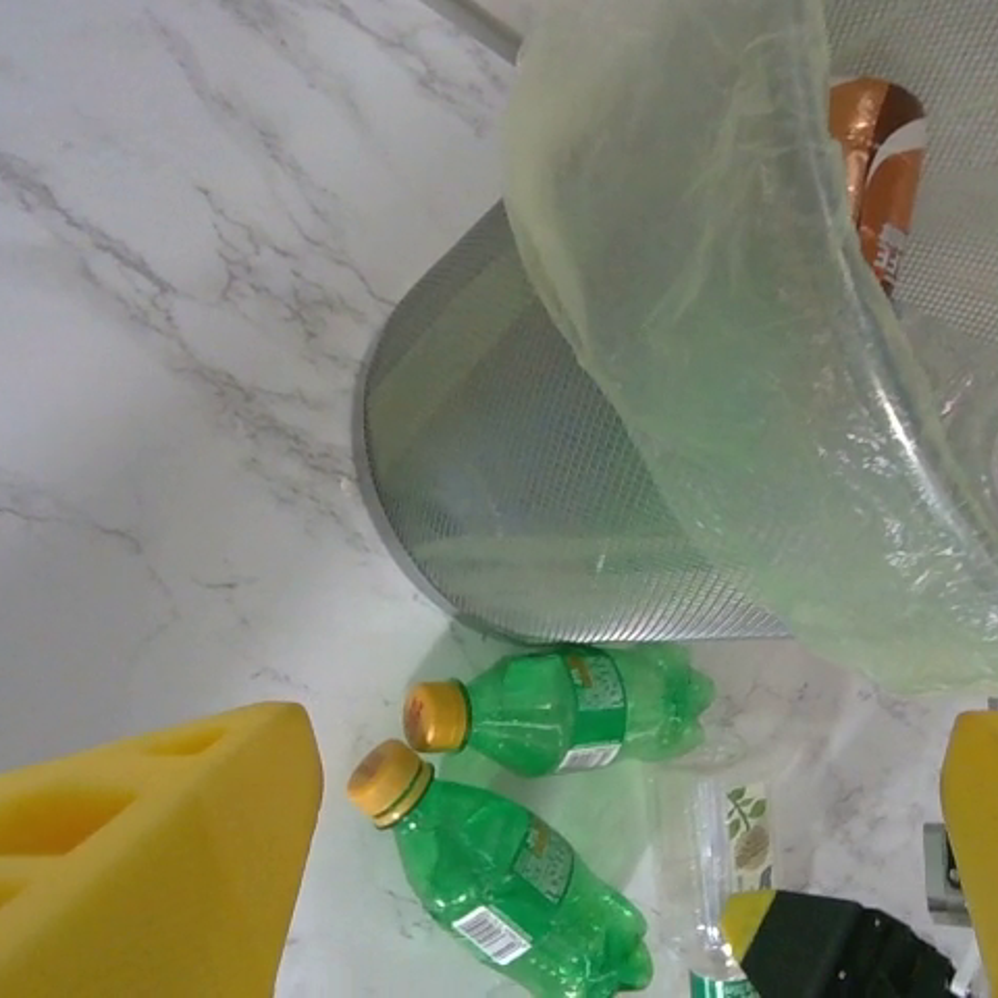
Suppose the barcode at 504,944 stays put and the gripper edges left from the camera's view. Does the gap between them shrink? yes
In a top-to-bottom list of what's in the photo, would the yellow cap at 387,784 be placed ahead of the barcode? yes
